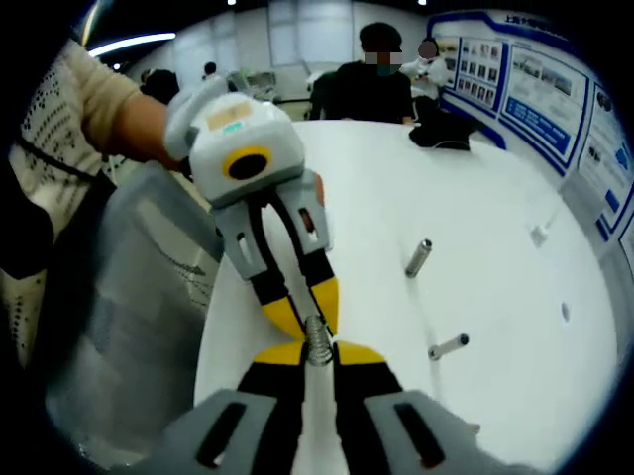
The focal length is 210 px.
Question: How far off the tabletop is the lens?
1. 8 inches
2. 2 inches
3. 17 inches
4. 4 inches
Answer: 1

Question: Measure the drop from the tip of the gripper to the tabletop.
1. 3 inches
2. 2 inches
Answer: 1

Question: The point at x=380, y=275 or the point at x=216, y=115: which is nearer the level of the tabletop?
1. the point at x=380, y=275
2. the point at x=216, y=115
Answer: 1

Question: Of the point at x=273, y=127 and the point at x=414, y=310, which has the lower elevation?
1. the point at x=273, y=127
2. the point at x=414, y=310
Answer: 2

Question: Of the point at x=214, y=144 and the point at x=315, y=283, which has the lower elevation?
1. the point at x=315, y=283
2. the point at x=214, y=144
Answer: 1

